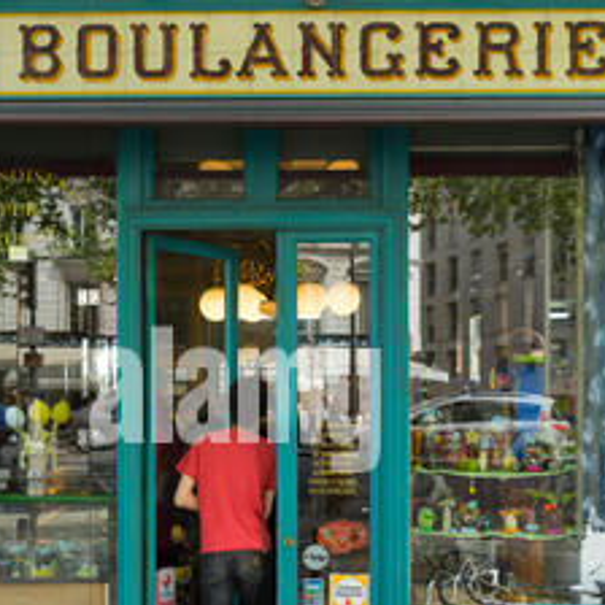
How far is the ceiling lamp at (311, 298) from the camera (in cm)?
683.2
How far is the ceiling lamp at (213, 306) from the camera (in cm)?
734.8
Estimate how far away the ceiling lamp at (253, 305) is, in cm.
775.8
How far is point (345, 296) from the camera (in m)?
6.836
